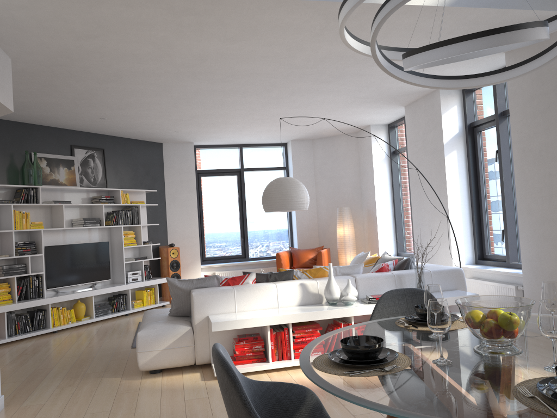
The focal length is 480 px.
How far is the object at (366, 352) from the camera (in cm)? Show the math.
Endpoints: (327, 355), (398, 355)
Physical size ≈ 26.0 cm
Apparent size = 398 - 327 = 71 px
Depth = focal length × physical size / apparent size = 480 × 26.0 / 71 = 175.8 cm
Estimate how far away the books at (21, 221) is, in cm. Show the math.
Endpoints: (20, 211), (21, 229)
Physical size ≈ 24.5 cm
Apparent size = √((21 - 20)² + (229 - 211)²) = 18 px
Depth = focal length × physical size / apparent size = 480 × 24.5 / 18 = 653.3 cm
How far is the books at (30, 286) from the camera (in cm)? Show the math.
Endpoints: (30, 275), (31, 299)
Physical size ≈ 32.3 cm
Apparent size = √((31 - 30)² + (299 - 275)²) = 24 px
Depth = focal length × physical size / apparent size = 480 × 32.3 / 24 = 646.0 cm
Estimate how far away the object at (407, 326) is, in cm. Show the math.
Endpoints: (395, 323), (466, 326)
Physical size ≈ 34.5 cm
Apparent size = √((466 - 395)² + (326 - 323)²) = 71 px
Depth = focal length × physical size / apparent size = 480 × 34.5 / 71 = 233.2 cm
